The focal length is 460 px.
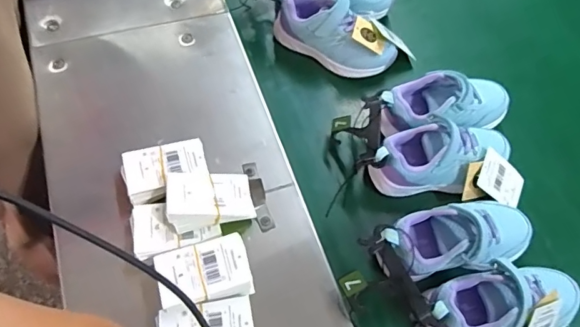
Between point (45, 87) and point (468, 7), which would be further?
point (468, 7)

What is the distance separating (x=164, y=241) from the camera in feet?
1.433

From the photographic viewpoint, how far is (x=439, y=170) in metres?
0.486

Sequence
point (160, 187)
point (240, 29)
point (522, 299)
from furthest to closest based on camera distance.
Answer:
point (240, 29) → point (160, 187) → point (522, 299)

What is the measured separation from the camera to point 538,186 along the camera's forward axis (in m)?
0.556

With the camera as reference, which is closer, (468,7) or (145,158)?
(145,158)

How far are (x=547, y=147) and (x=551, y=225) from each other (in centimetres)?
11.1

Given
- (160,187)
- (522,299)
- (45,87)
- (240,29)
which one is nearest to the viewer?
(522,299)

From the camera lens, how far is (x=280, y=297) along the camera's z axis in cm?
44.4

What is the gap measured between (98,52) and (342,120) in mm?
306

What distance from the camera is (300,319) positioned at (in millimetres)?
435

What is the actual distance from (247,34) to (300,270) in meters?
0.341

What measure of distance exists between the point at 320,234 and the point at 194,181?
0.467ft

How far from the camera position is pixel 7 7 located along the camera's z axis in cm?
46.9

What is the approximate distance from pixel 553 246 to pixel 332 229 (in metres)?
0.256

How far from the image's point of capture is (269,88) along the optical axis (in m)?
0.587

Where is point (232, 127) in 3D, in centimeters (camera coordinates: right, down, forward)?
(-6.5, -4.0, 52.3)

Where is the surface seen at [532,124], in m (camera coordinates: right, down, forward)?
(0.320, -0.052, 0.595)

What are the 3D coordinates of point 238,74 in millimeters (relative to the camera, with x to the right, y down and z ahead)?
(-62, -108, 561)

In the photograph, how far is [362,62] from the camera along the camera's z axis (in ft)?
1.916

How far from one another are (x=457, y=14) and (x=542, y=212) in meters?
0.324

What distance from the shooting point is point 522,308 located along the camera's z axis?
1.318 feet

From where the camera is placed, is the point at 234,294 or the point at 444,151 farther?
the point at 444,151
